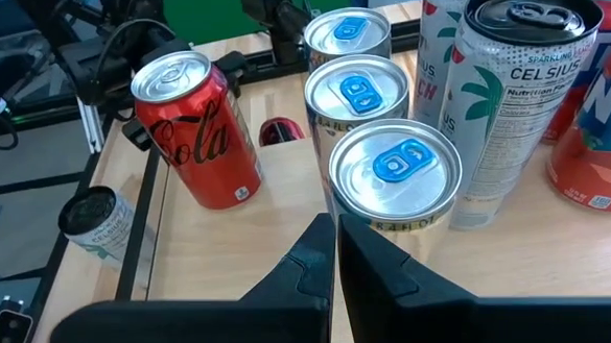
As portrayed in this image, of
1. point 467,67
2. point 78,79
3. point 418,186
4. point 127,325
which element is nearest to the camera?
point 127,325

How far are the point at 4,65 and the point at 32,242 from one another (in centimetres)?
107.6

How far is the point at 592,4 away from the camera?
0.15 meters

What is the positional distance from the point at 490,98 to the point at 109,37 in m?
0.46

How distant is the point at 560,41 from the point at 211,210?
267 millimetres

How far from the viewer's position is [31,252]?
1.54 m

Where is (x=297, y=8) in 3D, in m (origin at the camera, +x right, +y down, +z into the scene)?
(-0.014, -0.285, 0.591)

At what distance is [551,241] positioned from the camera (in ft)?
0.78

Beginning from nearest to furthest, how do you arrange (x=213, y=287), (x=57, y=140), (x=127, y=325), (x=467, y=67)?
(x=127, y=325) → (x=467, y=67) → (x=213, y=287) → (x=57, y=140)

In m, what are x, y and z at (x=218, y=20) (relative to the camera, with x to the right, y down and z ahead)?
(-0.400, -0.699, 1.560)

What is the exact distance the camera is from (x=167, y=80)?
0.724 ft

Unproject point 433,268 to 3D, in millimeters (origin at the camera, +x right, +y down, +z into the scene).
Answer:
(93, 70, 242)

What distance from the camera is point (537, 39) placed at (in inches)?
5.48

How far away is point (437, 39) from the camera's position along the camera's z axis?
20.3cm

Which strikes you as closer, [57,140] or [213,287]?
[213,287]

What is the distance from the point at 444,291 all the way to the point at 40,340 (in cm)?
52.1

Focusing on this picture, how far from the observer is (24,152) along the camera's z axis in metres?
2.05

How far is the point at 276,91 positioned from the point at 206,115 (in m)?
0.43

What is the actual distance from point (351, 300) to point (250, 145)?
209 mm

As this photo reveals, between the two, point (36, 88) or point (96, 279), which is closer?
point (96, 279)

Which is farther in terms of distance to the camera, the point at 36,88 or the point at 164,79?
the point at 36,88

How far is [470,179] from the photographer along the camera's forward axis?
0.20 meters

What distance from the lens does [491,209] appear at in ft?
0.74
